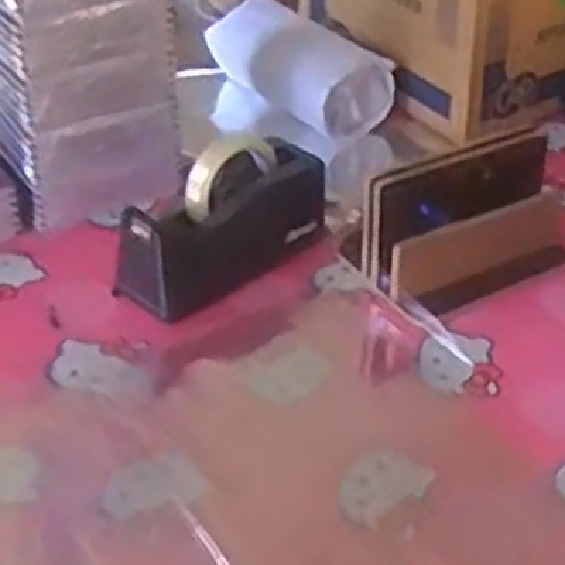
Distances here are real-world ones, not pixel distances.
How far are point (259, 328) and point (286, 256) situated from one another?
0.089 metres

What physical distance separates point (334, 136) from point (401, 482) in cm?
55.2

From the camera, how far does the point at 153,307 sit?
0.967 meters

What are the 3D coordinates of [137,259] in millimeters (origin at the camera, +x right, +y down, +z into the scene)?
(-132, -22, 995)

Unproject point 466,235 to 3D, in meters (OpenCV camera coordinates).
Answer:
(0.174, -0.044, 0.992)

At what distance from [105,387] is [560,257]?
45.3 centimetres

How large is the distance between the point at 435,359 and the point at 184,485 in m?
0.258

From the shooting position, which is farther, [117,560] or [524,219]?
[524,219]

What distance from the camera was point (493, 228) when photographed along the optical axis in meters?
1.005

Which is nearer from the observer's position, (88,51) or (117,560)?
(117,560)

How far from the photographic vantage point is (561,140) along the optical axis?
4.182 feet

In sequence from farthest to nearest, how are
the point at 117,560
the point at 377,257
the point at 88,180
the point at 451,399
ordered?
the point at 88,180, the point at 377,257, the point at 451,399, the point at 117,560

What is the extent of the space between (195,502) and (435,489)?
18.0 cm

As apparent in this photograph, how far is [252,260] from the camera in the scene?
3.404 ft

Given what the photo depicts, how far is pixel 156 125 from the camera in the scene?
1.085 meters

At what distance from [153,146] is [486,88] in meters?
0.408

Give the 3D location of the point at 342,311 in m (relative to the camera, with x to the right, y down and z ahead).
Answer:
(0.056, 0.027, 0.997)

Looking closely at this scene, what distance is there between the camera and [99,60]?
103.7 cm

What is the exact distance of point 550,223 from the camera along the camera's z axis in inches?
40.41

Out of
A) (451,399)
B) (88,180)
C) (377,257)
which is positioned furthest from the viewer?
(88,180)

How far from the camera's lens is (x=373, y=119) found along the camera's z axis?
1289mm

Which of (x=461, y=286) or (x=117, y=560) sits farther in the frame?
(x=461, y=286)

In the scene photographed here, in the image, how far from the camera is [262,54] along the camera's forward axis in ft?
4.240
